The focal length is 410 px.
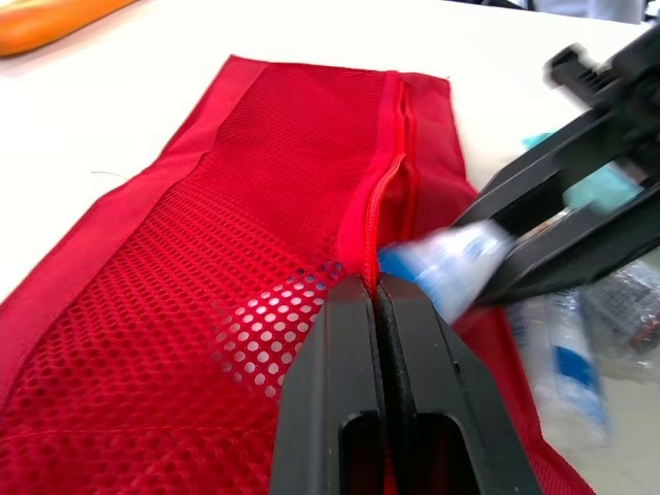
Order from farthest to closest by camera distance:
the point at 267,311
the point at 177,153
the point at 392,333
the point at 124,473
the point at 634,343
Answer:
the point at 177,153 > the point at 634,343 > the point at 267,311 > the point at 124,473 > the point at 392,333

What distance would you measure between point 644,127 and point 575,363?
0.255ft

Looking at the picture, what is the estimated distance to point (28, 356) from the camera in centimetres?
11.7

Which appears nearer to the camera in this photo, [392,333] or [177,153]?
[392,333]

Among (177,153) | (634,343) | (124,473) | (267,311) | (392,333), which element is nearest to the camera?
(392,333)

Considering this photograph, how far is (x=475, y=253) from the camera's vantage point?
11.1 centimetres

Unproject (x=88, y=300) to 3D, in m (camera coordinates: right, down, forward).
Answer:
(-0.081, 0.017, 0.133)

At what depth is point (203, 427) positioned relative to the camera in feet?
0.32

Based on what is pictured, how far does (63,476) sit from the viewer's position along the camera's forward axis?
0.09 meters

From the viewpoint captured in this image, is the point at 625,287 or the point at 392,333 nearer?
the point at 392,333

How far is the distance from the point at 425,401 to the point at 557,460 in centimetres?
9.7

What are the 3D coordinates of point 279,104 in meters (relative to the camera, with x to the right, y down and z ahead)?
(-0.031, -0.087, 0.243)

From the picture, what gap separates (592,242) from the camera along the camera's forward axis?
10.4 centimetres

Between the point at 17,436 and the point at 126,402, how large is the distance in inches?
1.03

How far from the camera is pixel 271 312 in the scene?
11.9cm

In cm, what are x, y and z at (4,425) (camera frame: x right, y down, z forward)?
(-8.3, 4.5, 10.2)

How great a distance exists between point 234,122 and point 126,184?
2.69 inches

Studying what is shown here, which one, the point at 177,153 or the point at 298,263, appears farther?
the point at 177,153

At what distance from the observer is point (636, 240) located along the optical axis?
0.10 meters

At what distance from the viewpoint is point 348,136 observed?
0.22 meters

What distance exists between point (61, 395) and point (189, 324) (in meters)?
0.04

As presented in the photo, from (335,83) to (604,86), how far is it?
0.17 metres

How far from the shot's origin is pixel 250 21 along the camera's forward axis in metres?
0.44
